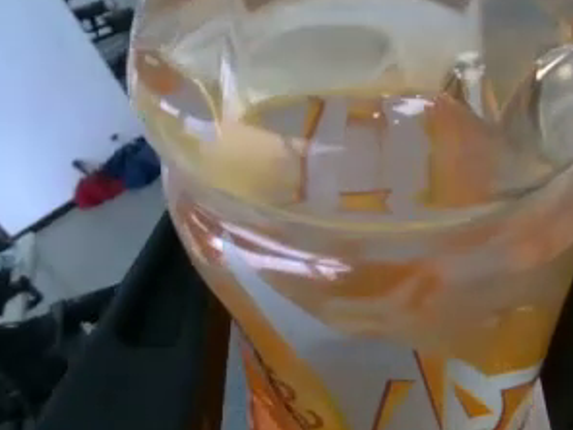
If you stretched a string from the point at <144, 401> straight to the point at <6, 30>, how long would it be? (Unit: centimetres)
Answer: 400.2
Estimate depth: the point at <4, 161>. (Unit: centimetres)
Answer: 379.2
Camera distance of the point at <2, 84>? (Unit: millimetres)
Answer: 3692
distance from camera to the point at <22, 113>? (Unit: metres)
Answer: 3.744
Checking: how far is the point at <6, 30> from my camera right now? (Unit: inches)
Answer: 141.8
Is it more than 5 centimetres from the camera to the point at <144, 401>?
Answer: yes
